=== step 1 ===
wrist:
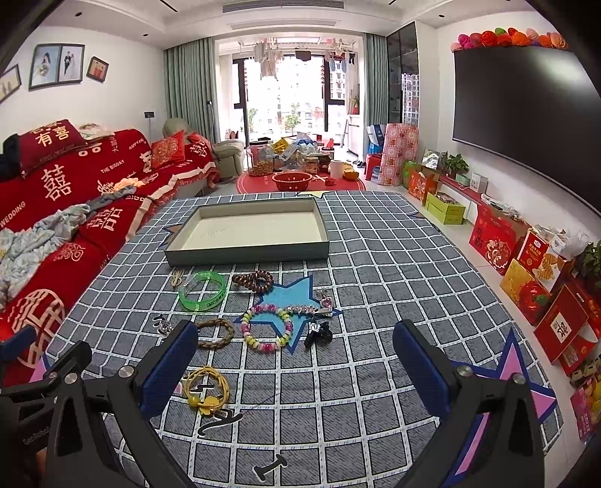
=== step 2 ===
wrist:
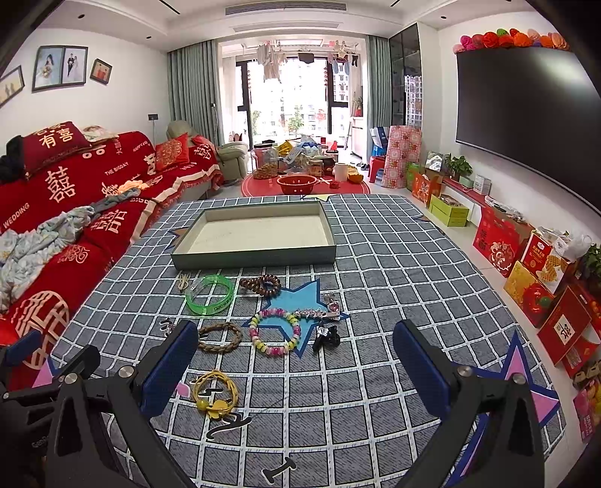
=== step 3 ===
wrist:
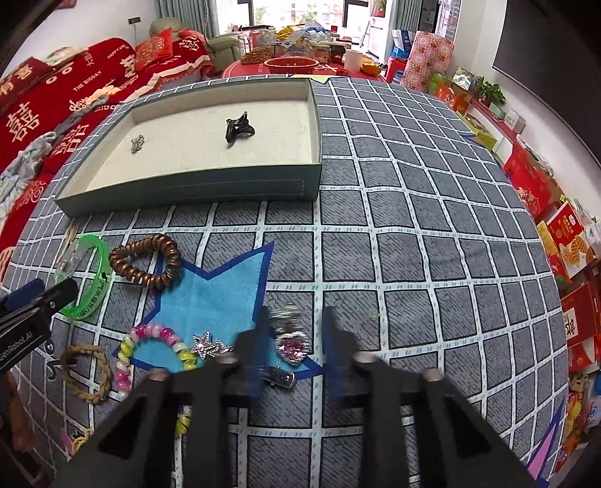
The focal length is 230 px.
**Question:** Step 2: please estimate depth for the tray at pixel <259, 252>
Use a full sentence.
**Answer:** The tray at pixel <259, 252> has a depth from the camera of 1.2 ft.

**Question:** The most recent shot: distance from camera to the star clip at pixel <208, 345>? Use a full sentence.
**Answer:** From where the picture was taken, the star clip at pixel <208, 345> is about 0.4 ft away.

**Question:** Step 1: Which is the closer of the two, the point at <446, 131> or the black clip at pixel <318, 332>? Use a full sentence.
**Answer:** Of the point at <446, 131> and the black clip at pixel <318, 332>, the one in front from the camera's view is the black clip at pixel <318, 332>.

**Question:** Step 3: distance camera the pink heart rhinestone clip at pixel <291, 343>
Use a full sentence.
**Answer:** The camera sees the pink heart rhinestone clip at pixel <291, 343> at a depth of 0.4 ft.

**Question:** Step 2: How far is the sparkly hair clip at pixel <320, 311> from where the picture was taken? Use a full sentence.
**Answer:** The z-distance from the camera to the sparkly hair clip at pixel <320, 311> is 1.0 ft.

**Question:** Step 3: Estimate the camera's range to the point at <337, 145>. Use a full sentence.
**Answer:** The point at <337, 145> lies at roughly 0.7 ft from the camera.

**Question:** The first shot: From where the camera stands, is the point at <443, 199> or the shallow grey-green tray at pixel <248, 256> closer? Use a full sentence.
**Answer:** For the point at <443, 199> versus the shallow grey-green tray at pixel <248, 256>, closer to the camera is the shallow grey-green tray at pixel <248, 256>.

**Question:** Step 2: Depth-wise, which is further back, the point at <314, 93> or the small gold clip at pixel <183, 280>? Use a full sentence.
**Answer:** Measured from the camera, the farther of the point at <314, 93> and the small gold clip at pixel <183, 280> is the point at <314, 93>.

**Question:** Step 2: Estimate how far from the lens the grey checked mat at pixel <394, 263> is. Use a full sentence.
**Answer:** The distance between the lens and the grey checked mat at pixel <394, 263> is 1.3 ft.

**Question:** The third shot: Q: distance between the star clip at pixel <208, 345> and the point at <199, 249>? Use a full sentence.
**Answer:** The real-world distance between the star clip at pixel <208, 345> and the point at <199, 249> is approximately 0.2 ft.

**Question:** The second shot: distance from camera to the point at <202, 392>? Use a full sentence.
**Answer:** Seen from the camera, the point at <202, 392> lies at a depth of 0.7 ft.

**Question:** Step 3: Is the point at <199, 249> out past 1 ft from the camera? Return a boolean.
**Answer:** False

